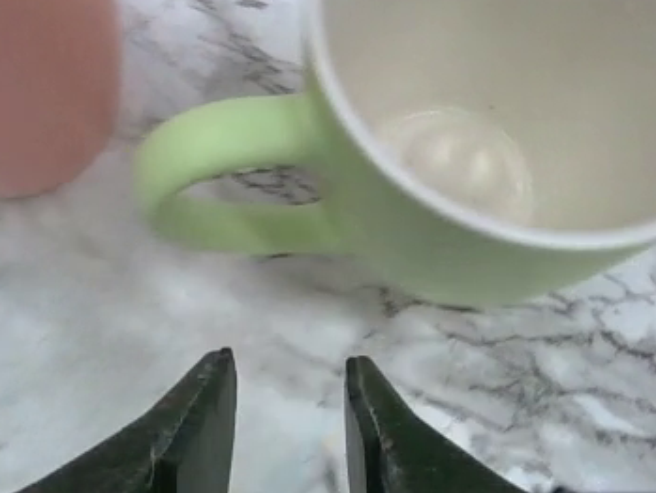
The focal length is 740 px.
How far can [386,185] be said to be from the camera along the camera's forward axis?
0.115 metres

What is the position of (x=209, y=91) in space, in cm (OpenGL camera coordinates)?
(-3.6, 4.7, -22.4)

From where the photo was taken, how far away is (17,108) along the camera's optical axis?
15.5 centimetres

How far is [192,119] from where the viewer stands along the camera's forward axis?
0.422 ft

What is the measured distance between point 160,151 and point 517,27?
0.311 feet

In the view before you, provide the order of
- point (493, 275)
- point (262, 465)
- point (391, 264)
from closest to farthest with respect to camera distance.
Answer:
point (493, 275)
point (391, 264)
point (262, 465)

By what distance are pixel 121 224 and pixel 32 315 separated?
35 millimetres

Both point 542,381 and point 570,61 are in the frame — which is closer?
point 570,61

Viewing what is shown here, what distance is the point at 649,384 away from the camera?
0.680 ft

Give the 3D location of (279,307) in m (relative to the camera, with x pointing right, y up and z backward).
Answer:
(-0.014, -0.017, -0.209)

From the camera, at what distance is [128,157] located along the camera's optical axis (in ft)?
0.715

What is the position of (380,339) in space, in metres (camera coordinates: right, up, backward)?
(0.015, -0.026, -0.208)

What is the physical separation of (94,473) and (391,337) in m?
0.130

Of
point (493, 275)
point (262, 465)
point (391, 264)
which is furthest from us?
point (262, 465)

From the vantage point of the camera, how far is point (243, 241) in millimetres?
172

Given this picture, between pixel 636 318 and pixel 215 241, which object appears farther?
pixel 636 318

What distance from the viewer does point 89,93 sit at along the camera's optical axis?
179 millimetres

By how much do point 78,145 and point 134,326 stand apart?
5.2cm

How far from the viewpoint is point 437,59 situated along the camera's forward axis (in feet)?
0.627

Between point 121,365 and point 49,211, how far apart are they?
5.0 centimetres

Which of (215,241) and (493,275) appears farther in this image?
(215,241)

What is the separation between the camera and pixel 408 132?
0.686ft

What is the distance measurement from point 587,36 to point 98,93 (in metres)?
0.117
